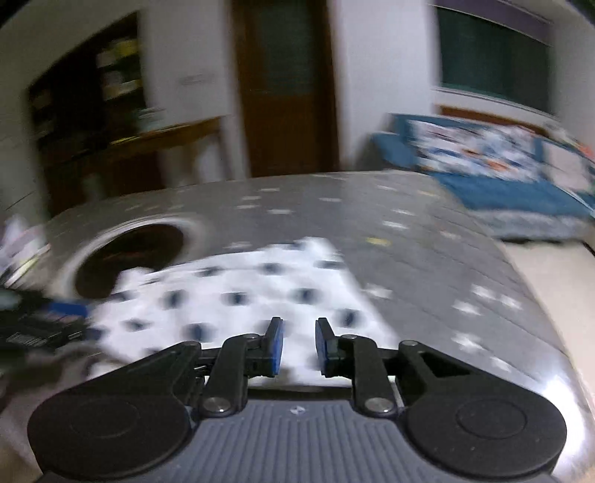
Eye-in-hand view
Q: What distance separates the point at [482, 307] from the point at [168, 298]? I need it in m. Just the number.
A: 0.32
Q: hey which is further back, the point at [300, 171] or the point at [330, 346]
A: point at [300, 171]
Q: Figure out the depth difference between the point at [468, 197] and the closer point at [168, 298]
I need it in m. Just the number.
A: 1.07
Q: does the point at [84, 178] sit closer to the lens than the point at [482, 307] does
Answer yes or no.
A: no
